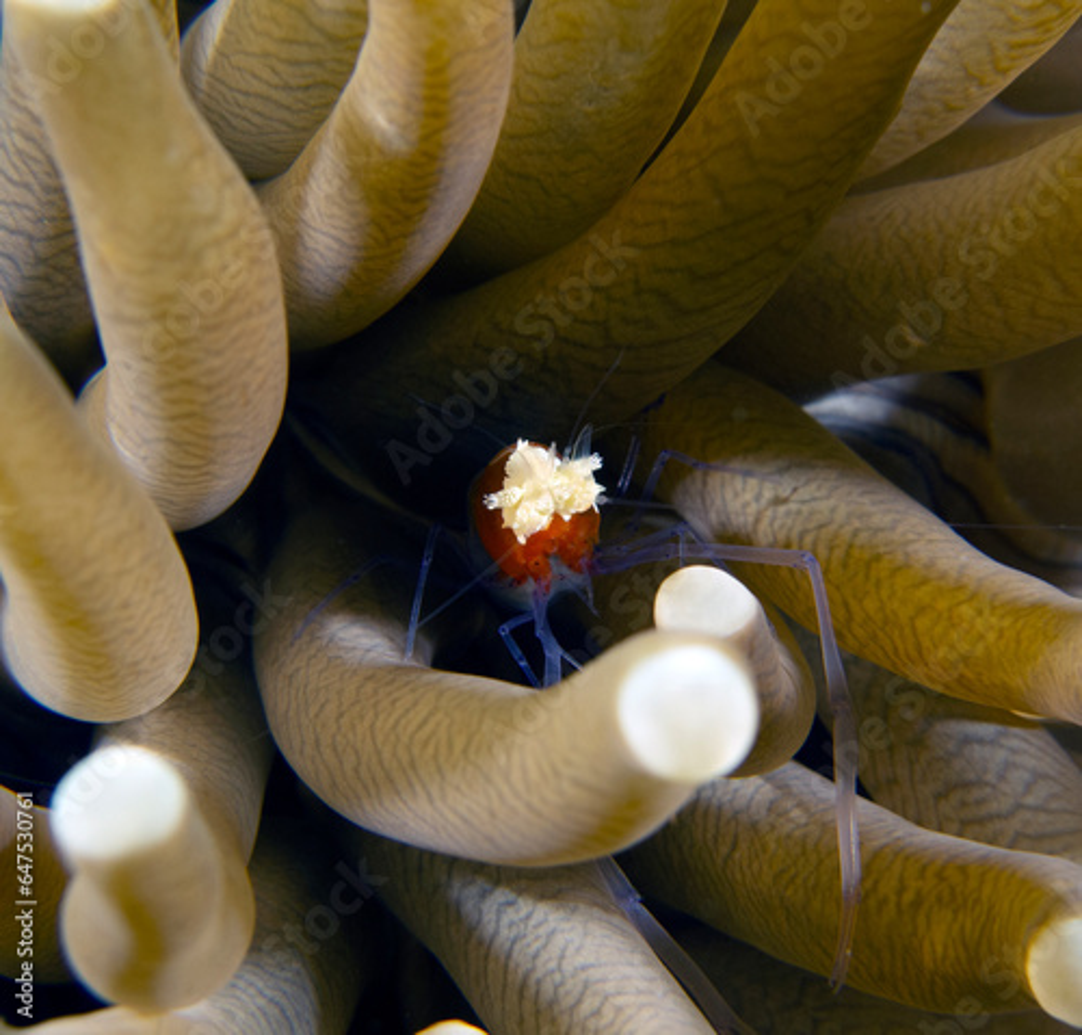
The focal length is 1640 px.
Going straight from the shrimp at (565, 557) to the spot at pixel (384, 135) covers 2.0 centimeters.
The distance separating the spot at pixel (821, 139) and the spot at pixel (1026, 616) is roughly 1.3 centimeters.
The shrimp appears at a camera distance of 5.5 centimeters.
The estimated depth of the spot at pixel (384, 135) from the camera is 3.8 centimeters.
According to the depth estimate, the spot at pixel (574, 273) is 4.3 centimeters from the camera.
